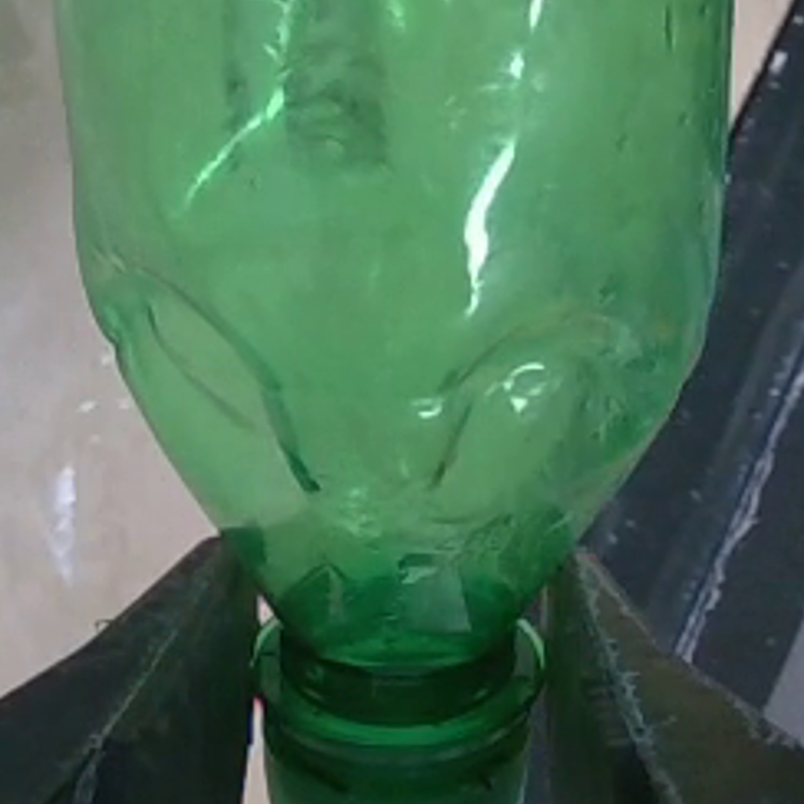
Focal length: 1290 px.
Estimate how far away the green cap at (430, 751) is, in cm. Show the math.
Real span ≈ 2.5 cm
Edge pixels: (268, 751), (528, 751)
Apparent span = 528 - 268 = 260 px
Depth = focal length * real span / apparent span = 1290 * 2.5 / 260 = 12.4 cm
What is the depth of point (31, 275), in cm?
24.8
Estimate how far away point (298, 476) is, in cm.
10.5
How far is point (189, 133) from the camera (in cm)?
9.4
